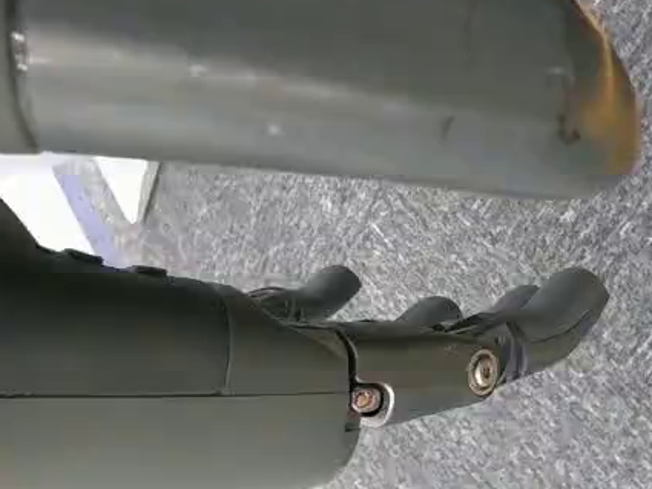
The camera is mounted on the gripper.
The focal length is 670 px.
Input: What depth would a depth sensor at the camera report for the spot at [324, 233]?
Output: 36.0 inches
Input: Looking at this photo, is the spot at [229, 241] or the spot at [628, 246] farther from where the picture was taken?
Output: the spot at [229, 241]
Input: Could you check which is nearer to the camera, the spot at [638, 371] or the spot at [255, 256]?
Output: the spot at [638, 371]
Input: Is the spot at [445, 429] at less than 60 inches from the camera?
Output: yes
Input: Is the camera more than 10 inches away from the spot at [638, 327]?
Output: yes
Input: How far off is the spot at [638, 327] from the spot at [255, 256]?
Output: 24.5 inches
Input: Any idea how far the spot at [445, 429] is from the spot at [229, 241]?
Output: 19.7 inches
